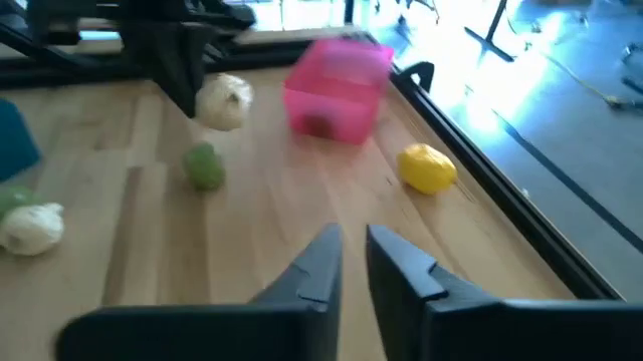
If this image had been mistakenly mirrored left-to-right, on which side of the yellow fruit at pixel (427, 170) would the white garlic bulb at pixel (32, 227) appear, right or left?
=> Right
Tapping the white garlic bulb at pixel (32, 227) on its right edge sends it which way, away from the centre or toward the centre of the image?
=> Away from the centre
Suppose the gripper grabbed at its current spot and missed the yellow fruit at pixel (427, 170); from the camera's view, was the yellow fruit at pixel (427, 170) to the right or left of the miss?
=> Right
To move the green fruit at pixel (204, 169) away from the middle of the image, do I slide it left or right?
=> Left
